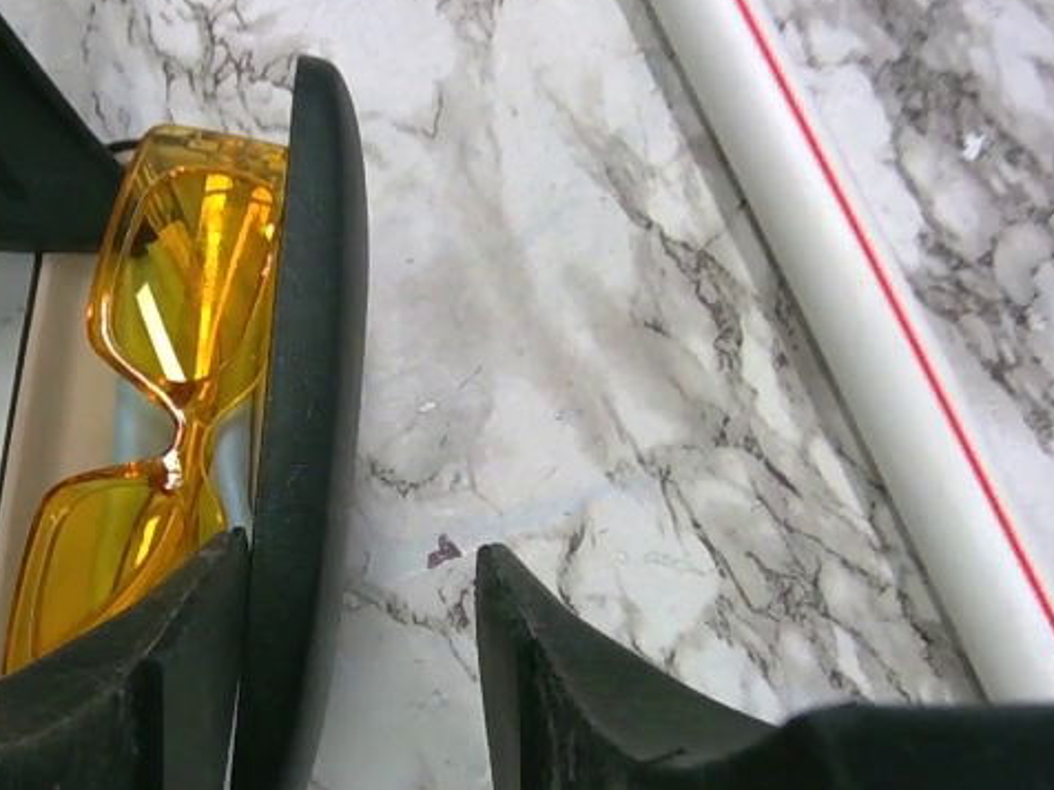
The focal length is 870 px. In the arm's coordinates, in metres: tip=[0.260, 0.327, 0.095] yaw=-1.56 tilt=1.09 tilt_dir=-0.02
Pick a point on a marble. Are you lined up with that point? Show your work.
Marble: pixel (944, 34)
Going straight down, the gripper lands at: (366, 591)
Gap right in the picture ≈ 0.174 m
Gap up in the picture ≈ 0.163 m
Picture right, in the arm's axes = (cos(yaw), sin(yaw)) = (cos(-1.56), sin(-1.56)) = (0.011, -1.000)
Picture up, in the arm's axes = (-sin(yaw), cos(yaw)) = (1.000, 0.011)
Move = gap right * picture right + gap up * picture up = 0.174 * (0.011, -1.000) + 0.163 * (1.000, 0.011) = (0.165, -0.172) m
Goal = tip + move = (0.260, 0.327) + (0.165, -0.172) = (0.425, 0.155) m
Distance to move = sqrt(0.165^2 + (-0.172)^2) = 0.238 m
Lined up (within 0.02 m)? 0.238 >= 0.02, so no
